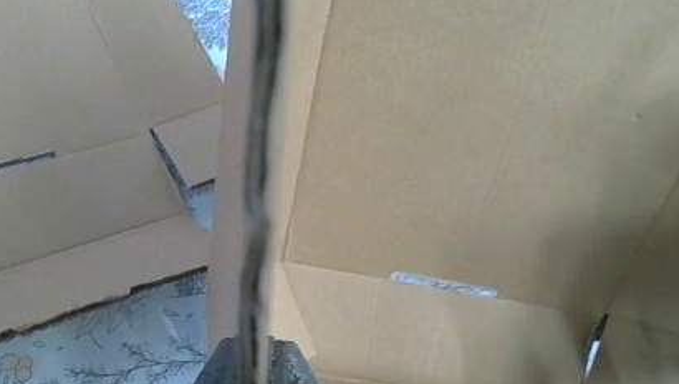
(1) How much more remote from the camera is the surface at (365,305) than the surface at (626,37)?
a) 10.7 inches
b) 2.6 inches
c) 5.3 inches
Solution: b
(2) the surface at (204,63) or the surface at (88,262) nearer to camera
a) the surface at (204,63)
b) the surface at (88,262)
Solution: b
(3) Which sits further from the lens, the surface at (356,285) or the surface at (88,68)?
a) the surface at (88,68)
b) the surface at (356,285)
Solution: a
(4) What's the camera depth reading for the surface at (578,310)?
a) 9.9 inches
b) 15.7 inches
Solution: b
